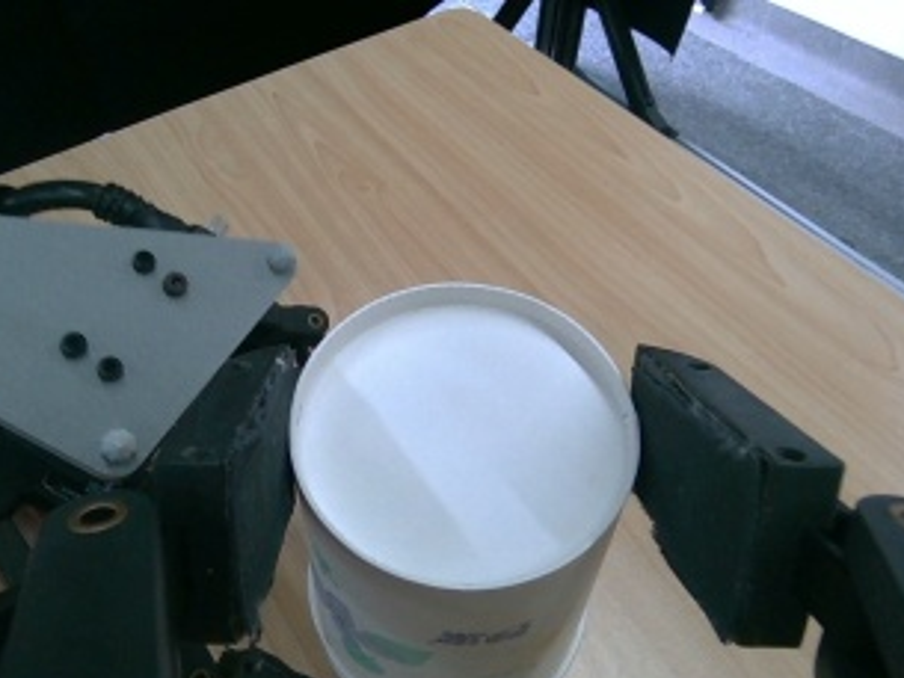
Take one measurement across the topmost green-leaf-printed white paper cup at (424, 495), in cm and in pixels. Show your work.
Actual size: about 4.2 cm
Opposite edges: (303, 495), (629, 495)
Apparent size = 629 - 303 = 326 px
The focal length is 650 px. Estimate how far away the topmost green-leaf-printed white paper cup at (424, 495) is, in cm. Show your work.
Distance from the camera = focal length * actual size / apparent size = 650 * 4.2 / 326 = 8.4 cm
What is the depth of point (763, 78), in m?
1.563
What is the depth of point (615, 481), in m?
0.084
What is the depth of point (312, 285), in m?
0.383
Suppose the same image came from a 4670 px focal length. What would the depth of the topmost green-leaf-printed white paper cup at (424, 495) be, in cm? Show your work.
Distance from the camera = focal length * actual size / apparent size = 4670 * 4.2 / 326 = 60.2 cm
